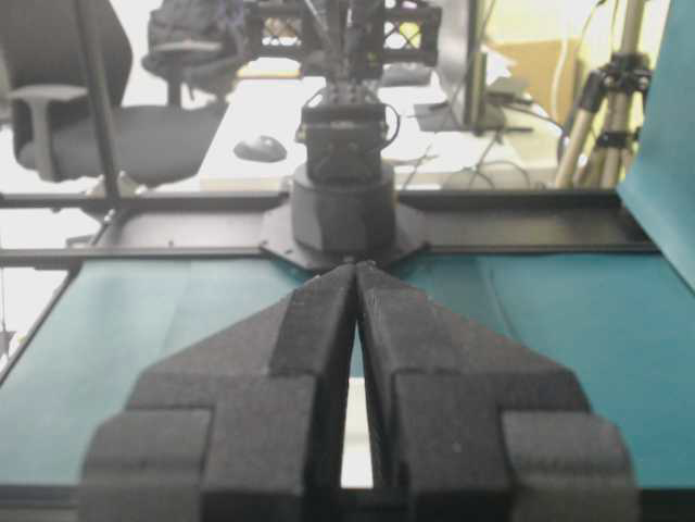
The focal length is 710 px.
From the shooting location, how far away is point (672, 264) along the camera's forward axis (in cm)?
77.7

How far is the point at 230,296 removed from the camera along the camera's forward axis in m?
0.73

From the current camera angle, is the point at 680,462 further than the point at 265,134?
No

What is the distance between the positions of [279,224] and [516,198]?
1.039ft

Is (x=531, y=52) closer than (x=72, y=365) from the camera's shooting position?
No

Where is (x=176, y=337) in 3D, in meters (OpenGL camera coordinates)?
(-0.158, -0.063, -0.669)

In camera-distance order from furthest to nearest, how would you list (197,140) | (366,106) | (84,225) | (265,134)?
(197,140)
(265,134)
(84,225)
(366,106)

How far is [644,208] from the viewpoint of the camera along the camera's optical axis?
0.85 m

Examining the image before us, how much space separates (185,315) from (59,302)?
13.9 centimetres

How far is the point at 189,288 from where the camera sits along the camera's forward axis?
2.449 ft

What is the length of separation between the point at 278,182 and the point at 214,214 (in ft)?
0.77

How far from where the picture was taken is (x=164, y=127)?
196.4 centimetres

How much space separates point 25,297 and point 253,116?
76.8 centimetres

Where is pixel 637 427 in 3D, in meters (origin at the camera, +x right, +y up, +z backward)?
(0.234, -0.124, -0.560)

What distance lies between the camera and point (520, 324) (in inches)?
27.05

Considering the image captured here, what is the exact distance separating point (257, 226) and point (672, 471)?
0.54m

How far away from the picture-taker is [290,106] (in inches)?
57.64

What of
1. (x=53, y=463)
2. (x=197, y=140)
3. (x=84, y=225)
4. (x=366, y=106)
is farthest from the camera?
(x=197, y=140)

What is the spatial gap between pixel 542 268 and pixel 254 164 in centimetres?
57.3

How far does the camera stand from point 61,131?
73.30 inches

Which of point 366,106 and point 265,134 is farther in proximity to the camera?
point 265,134

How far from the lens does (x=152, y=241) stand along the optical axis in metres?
0.84

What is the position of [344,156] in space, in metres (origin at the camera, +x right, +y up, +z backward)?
(0.002, 0.119, -0.734)
